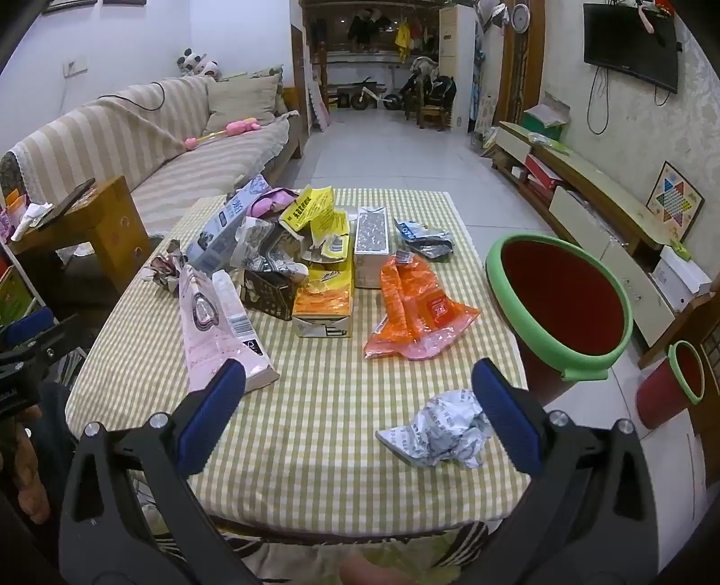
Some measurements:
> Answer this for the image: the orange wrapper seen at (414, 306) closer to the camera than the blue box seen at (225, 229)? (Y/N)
Y
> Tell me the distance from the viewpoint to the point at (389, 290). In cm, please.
27.5 centimeters
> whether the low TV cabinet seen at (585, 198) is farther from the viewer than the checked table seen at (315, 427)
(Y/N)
Y
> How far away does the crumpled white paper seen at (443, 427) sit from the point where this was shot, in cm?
16.0 centimeters
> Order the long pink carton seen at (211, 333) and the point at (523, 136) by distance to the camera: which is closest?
The long pink carton seen at (211, 333)
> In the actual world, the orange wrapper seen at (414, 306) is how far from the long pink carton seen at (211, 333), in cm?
19.5 centimeters
